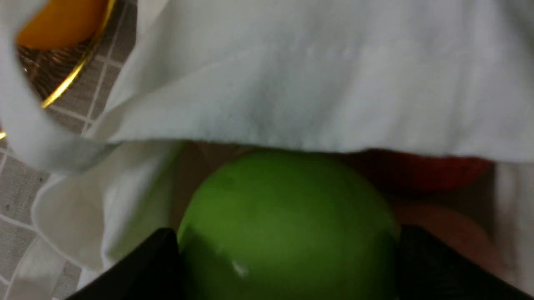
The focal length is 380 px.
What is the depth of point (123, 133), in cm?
9.5
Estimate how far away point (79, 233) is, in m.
0.16
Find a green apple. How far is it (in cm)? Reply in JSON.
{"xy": [288, 221], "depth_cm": 9.7}
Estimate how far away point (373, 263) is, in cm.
10.2
